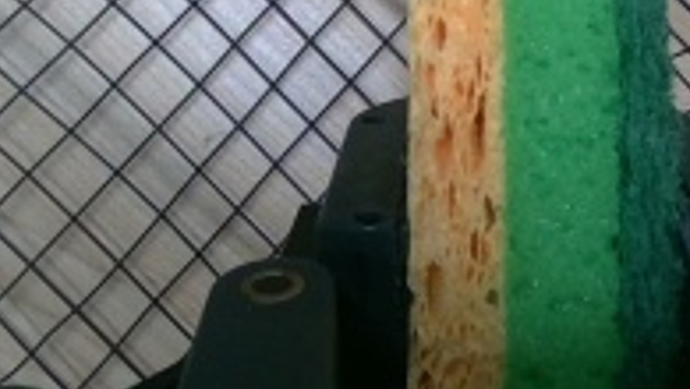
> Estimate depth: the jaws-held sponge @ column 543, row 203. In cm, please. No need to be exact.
~7 centimeters
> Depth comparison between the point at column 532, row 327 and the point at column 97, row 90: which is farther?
the point at column 97, row 90
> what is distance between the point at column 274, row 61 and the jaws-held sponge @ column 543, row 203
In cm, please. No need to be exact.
~12 centimeters
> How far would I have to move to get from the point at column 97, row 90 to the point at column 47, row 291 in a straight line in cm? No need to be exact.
~4 centimeters
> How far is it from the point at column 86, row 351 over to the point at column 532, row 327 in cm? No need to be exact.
~13 centimeters
